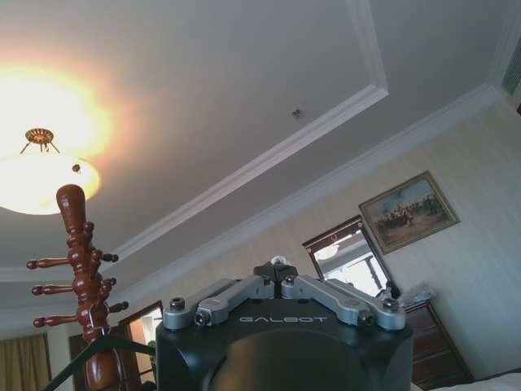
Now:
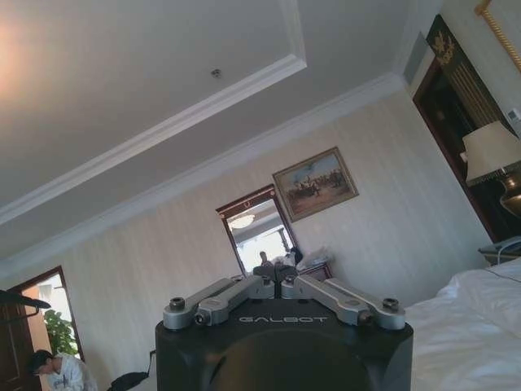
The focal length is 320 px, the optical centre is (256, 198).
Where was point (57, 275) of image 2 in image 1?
[158, 309]
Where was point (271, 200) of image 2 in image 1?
[359, 232]
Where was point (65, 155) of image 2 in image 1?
[164, 202]
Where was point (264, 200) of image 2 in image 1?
[351, 232]
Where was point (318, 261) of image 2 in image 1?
[420, 299]
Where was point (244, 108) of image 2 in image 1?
[325, 142]
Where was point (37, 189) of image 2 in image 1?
[141, 232]
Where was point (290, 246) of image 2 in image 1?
[382, 279]
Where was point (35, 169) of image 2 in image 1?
[140, 216]
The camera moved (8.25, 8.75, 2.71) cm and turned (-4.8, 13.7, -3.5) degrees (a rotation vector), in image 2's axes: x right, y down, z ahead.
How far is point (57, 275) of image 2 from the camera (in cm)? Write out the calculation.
Match in image 1: (158, 309)
Lens distortion: small
Without the rotation = (158, 309) rotated by (4.8, -13.7, 3.5) degrees = (63, 281)
Parallax in x = 63 - 57 = 6 px, too small to triangulate
Depth ≈ 435.9 cm
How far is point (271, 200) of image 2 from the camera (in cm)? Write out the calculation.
Match in image 1: (359, 232)
Lens distortion: small
Without the rotation = (359, 232) rotated by (4.8, -13.7, 3.5) degrees = (278, 208)
Parallax in y = 208 - 200 = 8 px, too small to triangulate
Depth ≈ 370.6 cm
